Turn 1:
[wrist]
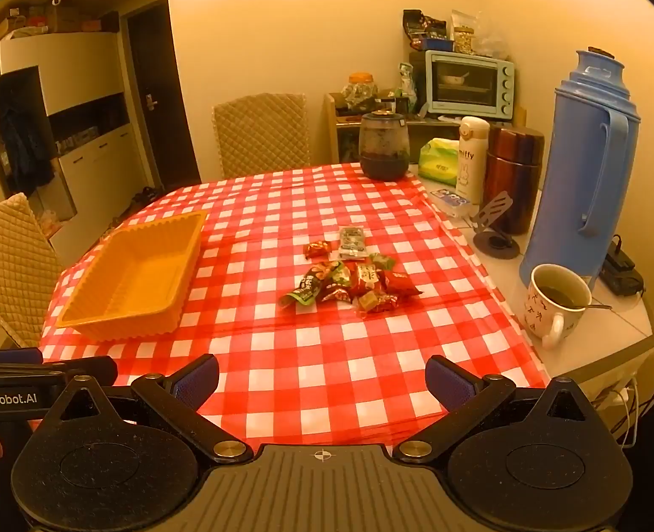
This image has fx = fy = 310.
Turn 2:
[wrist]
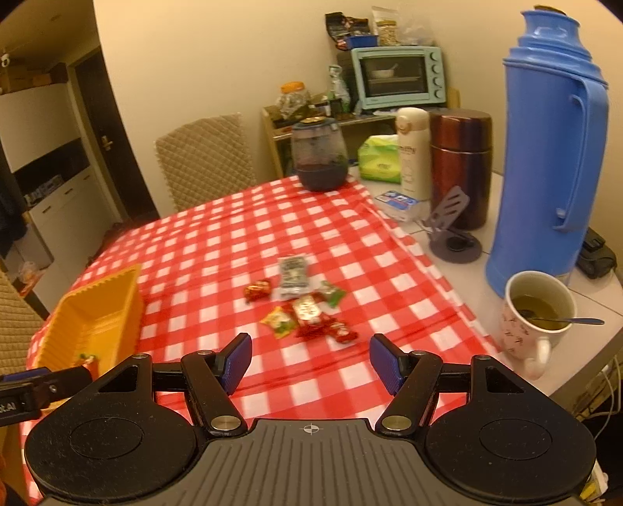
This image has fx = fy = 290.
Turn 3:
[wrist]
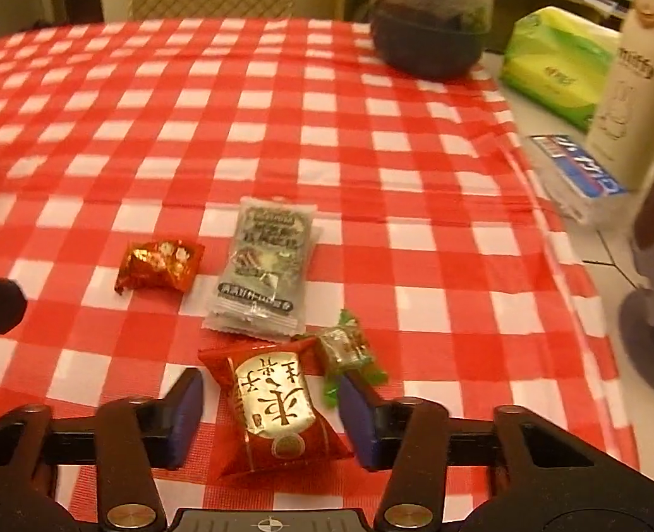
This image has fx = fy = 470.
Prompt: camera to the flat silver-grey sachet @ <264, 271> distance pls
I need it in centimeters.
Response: 22.7 cm

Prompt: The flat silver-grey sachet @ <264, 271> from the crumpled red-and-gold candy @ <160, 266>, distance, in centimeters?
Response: 5.4 cm

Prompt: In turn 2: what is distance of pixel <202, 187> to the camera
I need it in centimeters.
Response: 128.1 cm

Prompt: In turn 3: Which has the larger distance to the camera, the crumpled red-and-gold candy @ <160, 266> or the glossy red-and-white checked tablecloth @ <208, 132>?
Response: the glossy red-and-white checked tablecloth

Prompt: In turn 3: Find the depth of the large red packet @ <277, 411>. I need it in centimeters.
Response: 17.4 cm

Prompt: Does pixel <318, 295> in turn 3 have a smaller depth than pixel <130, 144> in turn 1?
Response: yes

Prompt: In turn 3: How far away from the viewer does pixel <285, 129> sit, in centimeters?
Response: 35.9 cm

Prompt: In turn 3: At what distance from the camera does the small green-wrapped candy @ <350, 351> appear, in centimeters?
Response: 20.7 cm

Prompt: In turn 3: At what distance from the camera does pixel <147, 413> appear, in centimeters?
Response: 9.0 cm

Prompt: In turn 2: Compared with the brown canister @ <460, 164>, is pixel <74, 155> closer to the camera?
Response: no

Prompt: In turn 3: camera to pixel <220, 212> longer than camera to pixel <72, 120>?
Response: no

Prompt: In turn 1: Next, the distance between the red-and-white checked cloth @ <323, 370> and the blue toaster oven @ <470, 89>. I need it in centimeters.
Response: 143.0 cm

